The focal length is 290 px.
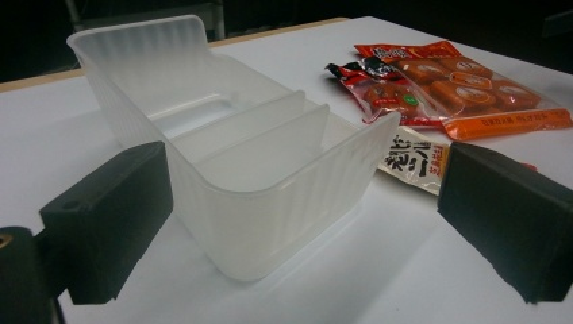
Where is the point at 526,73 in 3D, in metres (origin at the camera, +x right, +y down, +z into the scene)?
(0.398, -0.147, 0.482)

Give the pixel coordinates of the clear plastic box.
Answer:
[270, 168]

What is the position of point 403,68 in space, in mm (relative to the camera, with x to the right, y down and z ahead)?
(167, -135, 418)

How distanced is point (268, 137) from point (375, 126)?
0.075m

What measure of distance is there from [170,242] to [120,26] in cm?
19.4

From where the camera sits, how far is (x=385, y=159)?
0.266 meters

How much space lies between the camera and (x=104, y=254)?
0.206ft

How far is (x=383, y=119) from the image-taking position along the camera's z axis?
0.544 feet

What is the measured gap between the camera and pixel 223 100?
34.4 cm

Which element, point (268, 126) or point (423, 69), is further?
point (423, 69)

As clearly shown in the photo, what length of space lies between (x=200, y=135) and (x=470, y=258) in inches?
8.17

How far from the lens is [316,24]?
66.5 centimetres

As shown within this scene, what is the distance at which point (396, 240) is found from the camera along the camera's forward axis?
21.4 cm

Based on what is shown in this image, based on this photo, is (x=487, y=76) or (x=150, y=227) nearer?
(x=150, y=227)

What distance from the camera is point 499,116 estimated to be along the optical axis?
1.080 feet

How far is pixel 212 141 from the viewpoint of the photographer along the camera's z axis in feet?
0.679

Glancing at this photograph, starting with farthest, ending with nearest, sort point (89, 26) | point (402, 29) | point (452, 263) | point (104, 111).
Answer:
point (89, 26) → point (402, 29) → point (104, 111) → point (452, 263)

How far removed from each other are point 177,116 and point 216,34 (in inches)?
69.11
